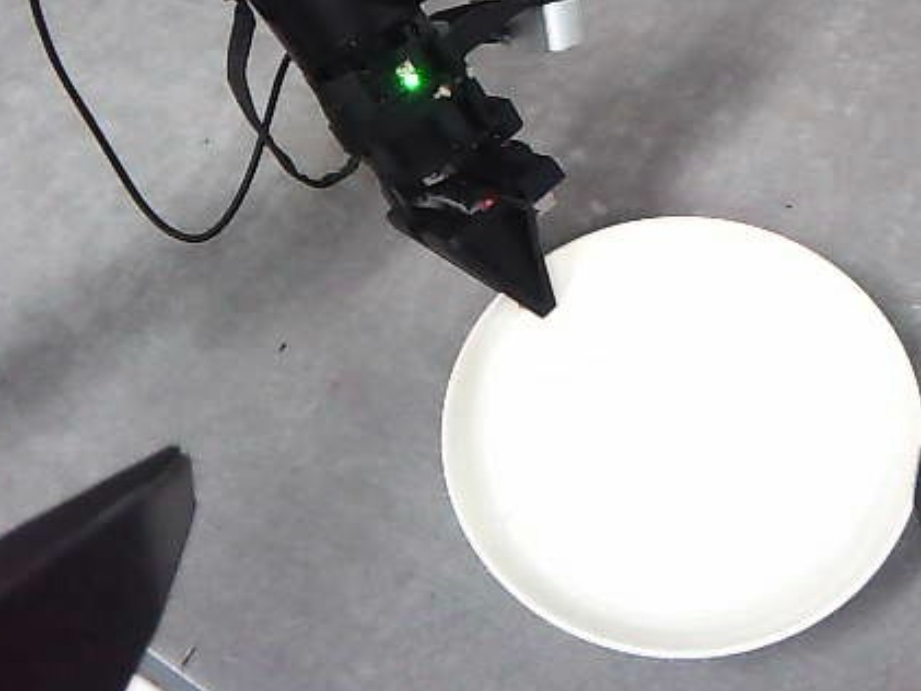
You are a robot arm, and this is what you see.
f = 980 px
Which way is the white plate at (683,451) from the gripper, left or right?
Right.
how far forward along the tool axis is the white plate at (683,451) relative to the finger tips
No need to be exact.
28 centimetres.
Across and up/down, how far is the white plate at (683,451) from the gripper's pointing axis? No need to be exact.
Right 6 centimetres, down 18 centimetres.
